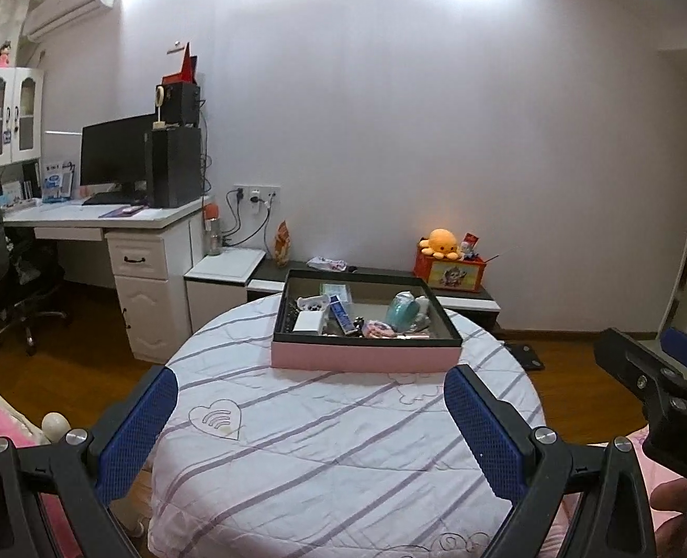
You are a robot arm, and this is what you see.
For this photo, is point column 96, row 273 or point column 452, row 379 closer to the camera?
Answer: Going with point column 452, row 379.
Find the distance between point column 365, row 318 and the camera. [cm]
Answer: It's about 59.4 cm away.
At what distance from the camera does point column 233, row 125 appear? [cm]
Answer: 142.9 cm.
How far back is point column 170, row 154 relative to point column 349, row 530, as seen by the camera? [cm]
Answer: Roughly 93.8 cm.
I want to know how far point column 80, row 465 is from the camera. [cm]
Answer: Somewhere near 4.6 cm.
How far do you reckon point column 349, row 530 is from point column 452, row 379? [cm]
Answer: I get 23.1 cm.
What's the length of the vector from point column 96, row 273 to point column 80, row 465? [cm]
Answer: Around 235.8 cm.
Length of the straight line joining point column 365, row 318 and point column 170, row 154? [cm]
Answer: Just about 114.2 cm.
